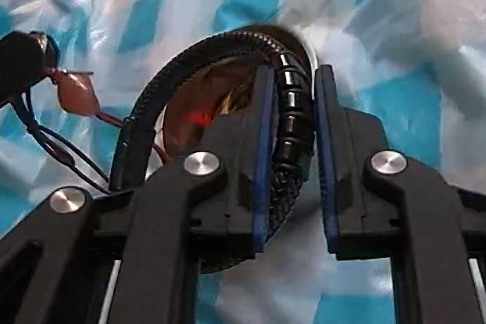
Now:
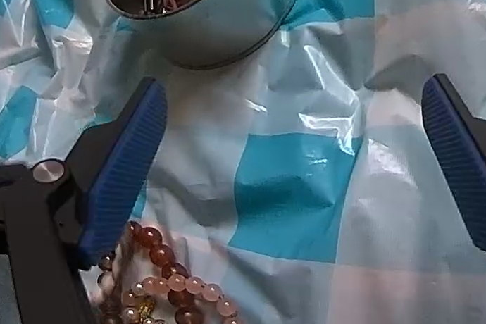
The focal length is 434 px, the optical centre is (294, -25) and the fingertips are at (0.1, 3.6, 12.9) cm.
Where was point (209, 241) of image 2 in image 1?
out of view
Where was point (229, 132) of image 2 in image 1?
[302, 291]
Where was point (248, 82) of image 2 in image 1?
[317, 242]
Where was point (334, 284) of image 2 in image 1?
out of view
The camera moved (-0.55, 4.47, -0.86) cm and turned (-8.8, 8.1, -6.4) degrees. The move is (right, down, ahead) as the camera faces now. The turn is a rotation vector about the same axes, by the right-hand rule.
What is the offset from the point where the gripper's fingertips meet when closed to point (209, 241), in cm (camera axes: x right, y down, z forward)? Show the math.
Same point in image 1: out of view, so can't triangulate
Depth ≈ 15.9 cm
Right of the camera ≈ -3.7 cm
Down from the camera ≈ 11.5 cm
Offset = (right, down, depth) − fingertips = (-3.7, 11.5, 15.9) − (0.1, 3.6, 12.9) = (-3.8, 7.9, 3.0) cm
Between the fingers? no
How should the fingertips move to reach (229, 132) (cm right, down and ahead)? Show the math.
Same point in image 1: (302, 291)
Lens distortion: too large to triangulate
Depth ≈ 18.6 cm
Right of the camera ≈ -2.9 cm
Down from the camera ≈ 7.1 cm
Offset = (right, down, depth) − fingertips = (-2.9, 7.1, 18.6) − (0.1, 3.6, 12.9) = (-3.0, 3.5, 5.7) cm
Between the fingers? no
